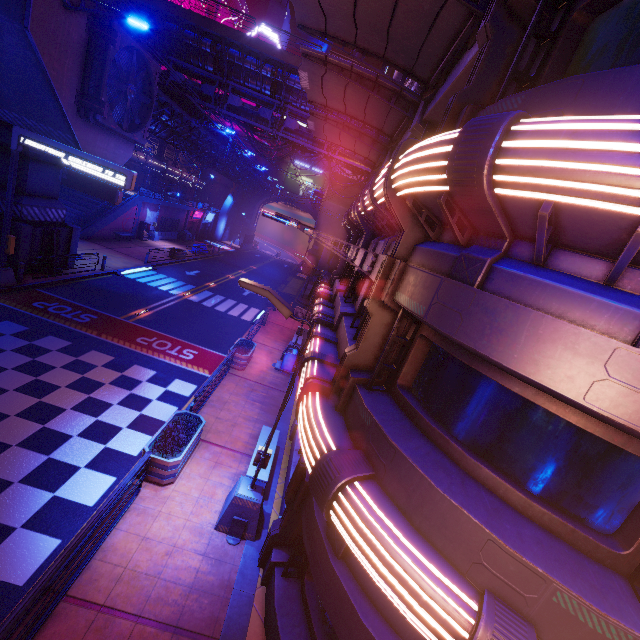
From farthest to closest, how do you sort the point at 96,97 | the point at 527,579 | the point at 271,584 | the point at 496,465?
1. the point at 96,97
2. the point at 271,584
3. the point at 496,465
4. the point at 527,579

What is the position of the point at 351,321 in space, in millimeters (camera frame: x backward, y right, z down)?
(-10367, 1021, 49)

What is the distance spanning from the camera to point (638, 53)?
3531 mm

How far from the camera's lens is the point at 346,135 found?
16344 millimetres

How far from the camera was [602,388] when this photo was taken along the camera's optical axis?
293cm

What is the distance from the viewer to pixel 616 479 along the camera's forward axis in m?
3.46

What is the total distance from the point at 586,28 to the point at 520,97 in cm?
163

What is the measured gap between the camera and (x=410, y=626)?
4.32 m

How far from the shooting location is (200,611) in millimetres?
6379

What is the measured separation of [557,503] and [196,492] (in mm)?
8422

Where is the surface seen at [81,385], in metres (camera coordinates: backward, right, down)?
(-11.36, -8.47, 2.33)

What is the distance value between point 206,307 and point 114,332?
8328 millimetres

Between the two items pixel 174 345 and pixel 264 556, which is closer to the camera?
pixel 264 556

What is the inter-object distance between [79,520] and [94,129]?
57.2ft

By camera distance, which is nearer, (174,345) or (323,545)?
(323,545)

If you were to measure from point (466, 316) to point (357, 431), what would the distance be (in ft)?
8.51

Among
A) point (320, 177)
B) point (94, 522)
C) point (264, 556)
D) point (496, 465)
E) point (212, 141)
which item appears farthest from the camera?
point (320, 177)

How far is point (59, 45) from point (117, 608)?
18940mm

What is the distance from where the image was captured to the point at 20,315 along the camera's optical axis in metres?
14.0

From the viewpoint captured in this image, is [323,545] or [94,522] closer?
[323,545]

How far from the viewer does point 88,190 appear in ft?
47.0

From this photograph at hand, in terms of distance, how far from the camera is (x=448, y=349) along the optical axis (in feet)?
15.2

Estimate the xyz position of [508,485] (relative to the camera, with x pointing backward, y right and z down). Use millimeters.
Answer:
(-3826, 2254, 1979)
